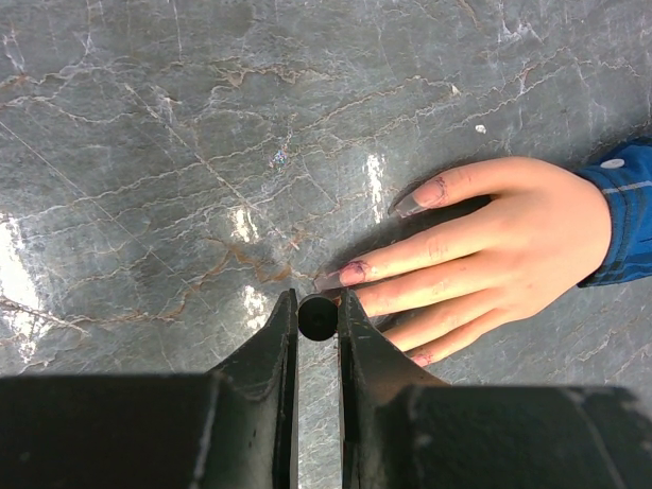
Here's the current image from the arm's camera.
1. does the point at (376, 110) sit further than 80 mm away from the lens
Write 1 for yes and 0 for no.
1
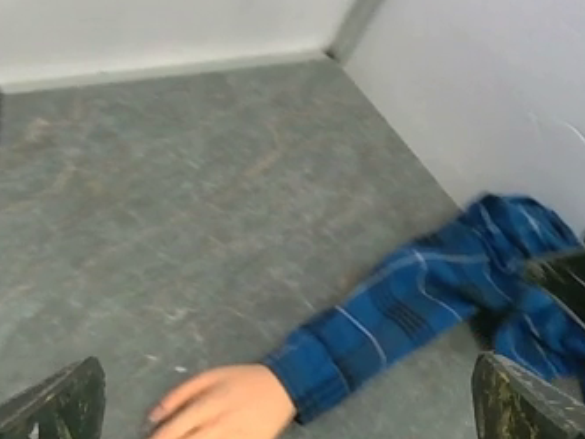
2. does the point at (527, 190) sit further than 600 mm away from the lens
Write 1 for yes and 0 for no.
1
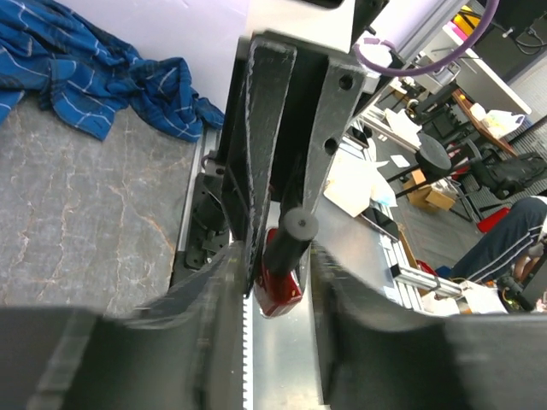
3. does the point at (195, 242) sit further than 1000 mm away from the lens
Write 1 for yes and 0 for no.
0
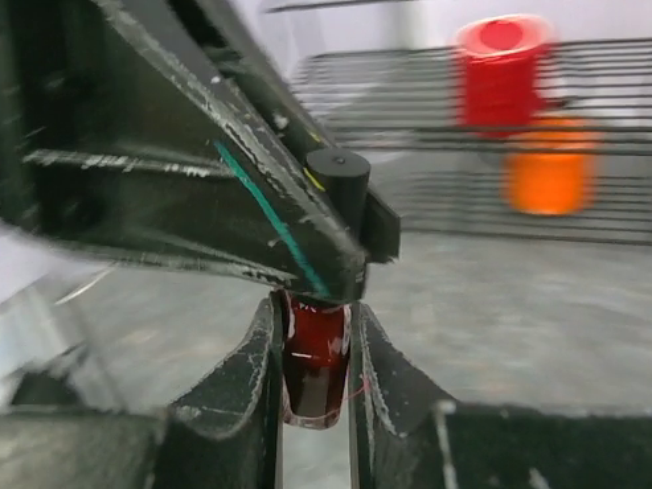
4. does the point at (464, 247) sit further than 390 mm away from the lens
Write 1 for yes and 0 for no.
1
